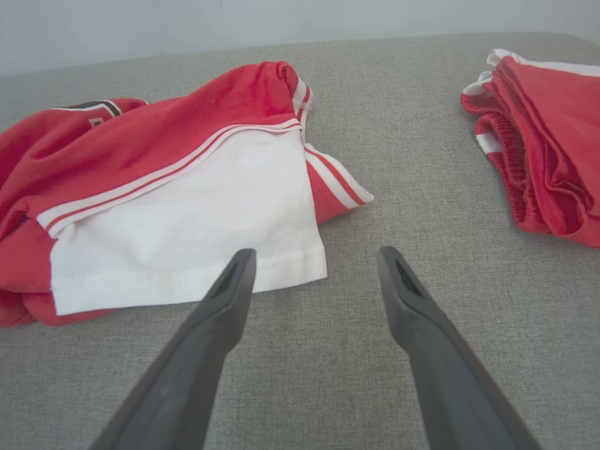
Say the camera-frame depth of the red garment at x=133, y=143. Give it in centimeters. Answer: About 19.0 centimeters from the camera.
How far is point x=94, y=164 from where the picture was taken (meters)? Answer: Approximately 0.185 meters.
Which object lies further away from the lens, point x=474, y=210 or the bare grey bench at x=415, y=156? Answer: It's the bare grey bench at x=415, y=156.
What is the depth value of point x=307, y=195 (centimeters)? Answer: Depth: 16.7 centimeters.
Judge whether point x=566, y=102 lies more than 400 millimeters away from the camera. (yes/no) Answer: No.
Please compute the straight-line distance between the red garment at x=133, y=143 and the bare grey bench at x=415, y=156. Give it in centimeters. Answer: ~18.3 centimeters
